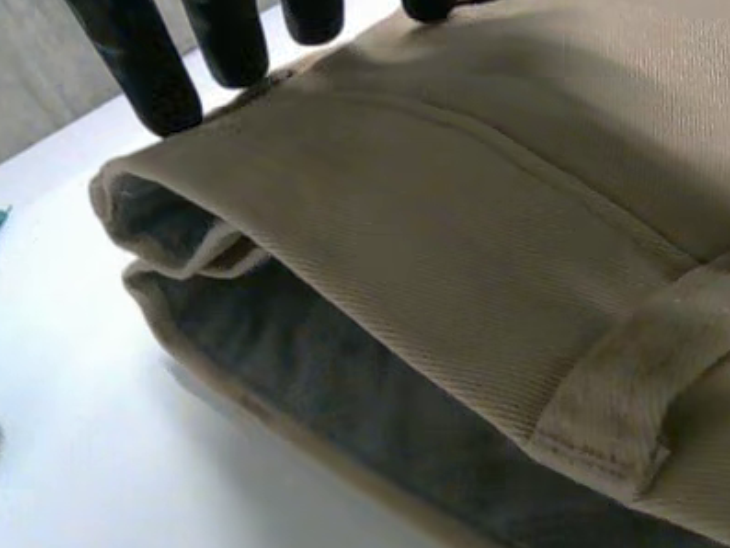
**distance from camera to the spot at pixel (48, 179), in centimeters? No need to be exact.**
45 centimeters

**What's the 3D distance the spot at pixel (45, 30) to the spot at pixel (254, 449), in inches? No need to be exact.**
19 inches

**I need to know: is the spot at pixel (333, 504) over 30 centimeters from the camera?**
no

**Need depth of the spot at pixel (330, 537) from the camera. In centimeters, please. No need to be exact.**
14 centimeters

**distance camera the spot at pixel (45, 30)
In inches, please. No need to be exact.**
22 inches

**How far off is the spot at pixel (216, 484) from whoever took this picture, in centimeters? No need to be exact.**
16 centimeters

